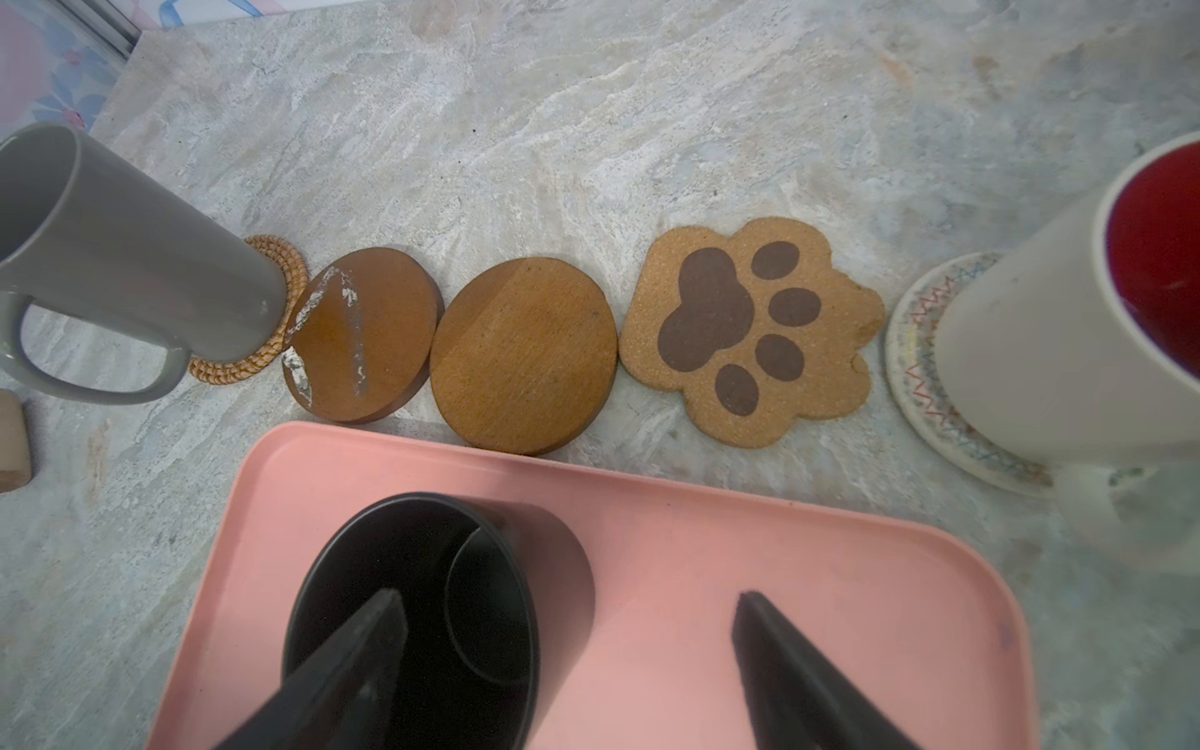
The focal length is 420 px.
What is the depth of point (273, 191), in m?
0.333
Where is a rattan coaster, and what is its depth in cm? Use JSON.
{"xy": [272, 245], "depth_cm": 31.0}
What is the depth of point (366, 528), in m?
0.137
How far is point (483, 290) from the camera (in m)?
0.250
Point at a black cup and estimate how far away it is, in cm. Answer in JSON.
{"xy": [485, 566], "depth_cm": 20.6}
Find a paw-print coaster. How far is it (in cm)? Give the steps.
Position in the image: (747, 329)
Edge pixels: (719, 440), (792, 220)
Span in the image = sqrt((792 - 719)^2 + (440 - 220)^2) = 232 px
True span ≈ 11.8 cm
Depth = focal length * true span / span in the image = 420 * 11.8 / 232 = 21.4 cm
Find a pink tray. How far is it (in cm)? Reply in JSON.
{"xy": [885, 589], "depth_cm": 17.5}
